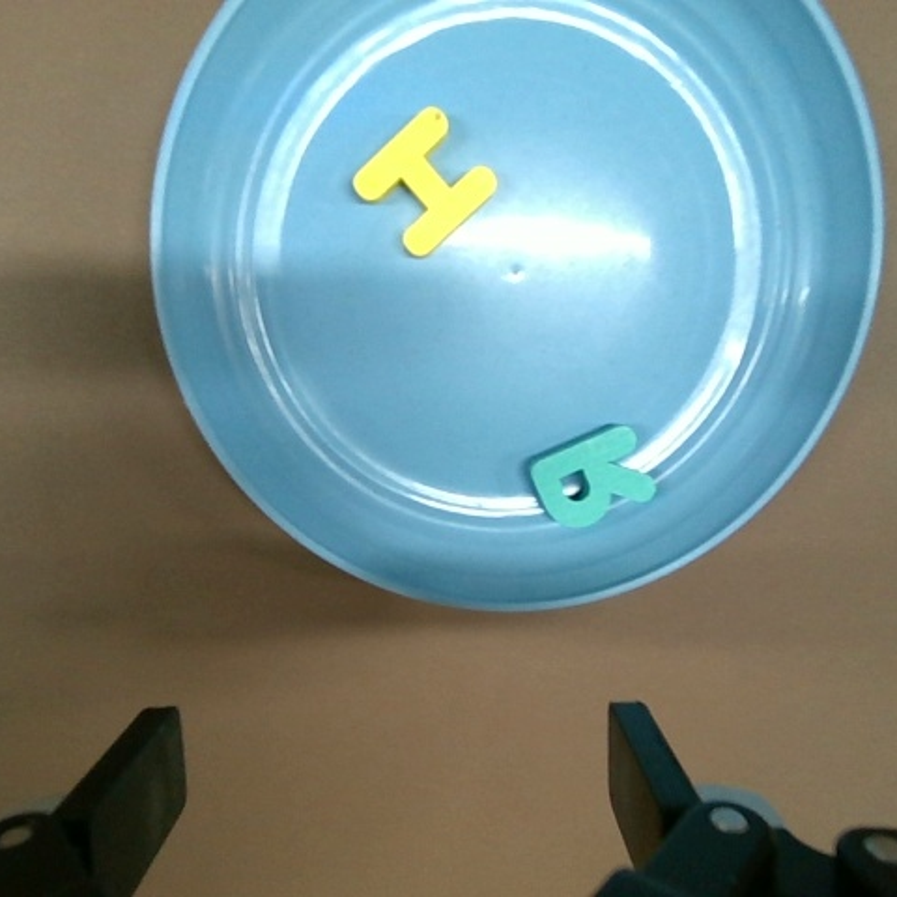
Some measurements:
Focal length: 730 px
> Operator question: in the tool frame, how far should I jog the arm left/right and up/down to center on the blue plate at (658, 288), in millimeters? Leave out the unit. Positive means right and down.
(+75, -102)
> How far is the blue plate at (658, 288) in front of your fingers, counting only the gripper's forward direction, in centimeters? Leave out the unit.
6.3
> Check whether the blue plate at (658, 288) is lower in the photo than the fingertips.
no
